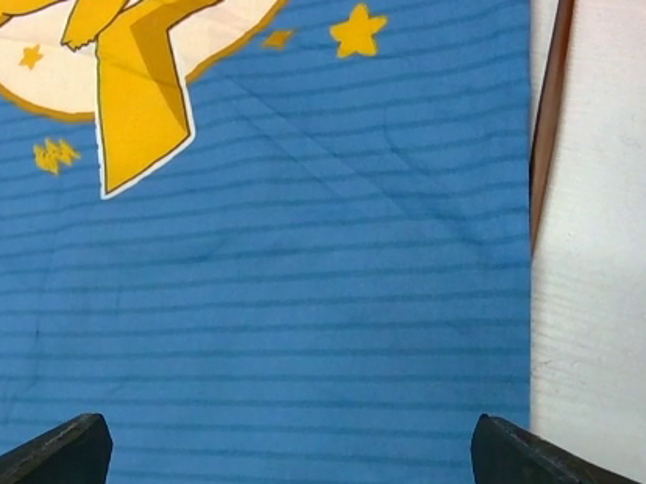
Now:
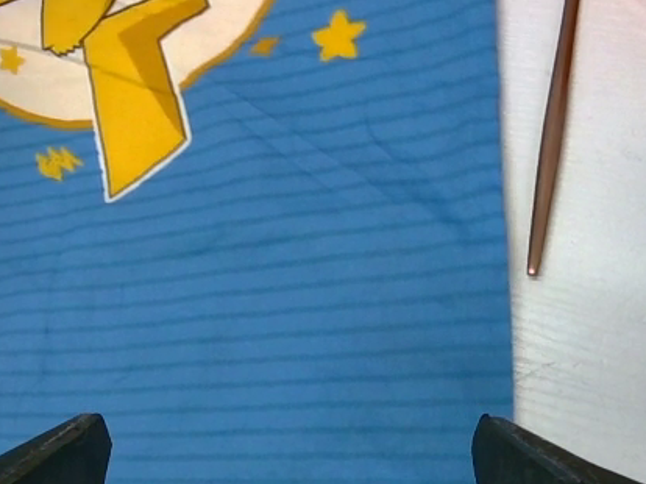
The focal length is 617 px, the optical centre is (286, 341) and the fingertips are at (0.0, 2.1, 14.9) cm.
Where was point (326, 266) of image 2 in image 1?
[335, 283]
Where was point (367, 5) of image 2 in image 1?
out of view
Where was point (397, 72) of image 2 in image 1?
[419, 74]
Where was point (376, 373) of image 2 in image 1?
[385, 400]
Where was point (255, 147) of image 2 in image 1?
[262, 148]
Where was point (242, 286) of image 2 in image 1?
[246, 298]
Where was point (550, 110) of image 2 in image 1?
[545, 93]
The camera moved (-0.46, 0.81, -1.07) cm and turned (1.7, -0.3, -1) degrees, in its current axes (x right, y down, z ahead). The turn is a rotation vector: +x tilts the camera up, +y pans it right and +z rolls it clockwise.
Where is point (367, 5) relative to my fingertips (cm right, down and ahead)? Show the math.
Same point in image 1: out of view, so can't triangulate
Estimated depth ≈ 30.6 cm
Right of the camera ≈ 4.1 cm
Down from the camera ≈ -16.8 cm
Offset = (right, down, depth) - fingertips = (4.1, -16.8, 30.6) - (0.0, 2.1, 14.9) = (4.1, -18.9, 15.7) cm
Would the fingertips close on that exact spot? no
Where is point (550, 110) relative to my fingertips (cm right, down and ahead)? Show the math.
Same point in image 1: (545, 93)
Lens distortion: small
Corrected for the turn = (545, 93) rotated by (-1.7, 0.3, 1) degrees = (550, 118)
Parallax in y = 118 - 110 = 8 px, too small to triangulate
Estimated depth ≈ 27.1 cm
Right of the camera ≈ 11.7 cm
Down from the camera ≈ -10.3 cm
Offset = (right, down, depth) - fingertips = (11.7, -10.3, 27.1) - (0.0, 2.1, 14.9) = (11.7, -12.4, 12.2) cm
Would the fingertips close on that exact spot? no
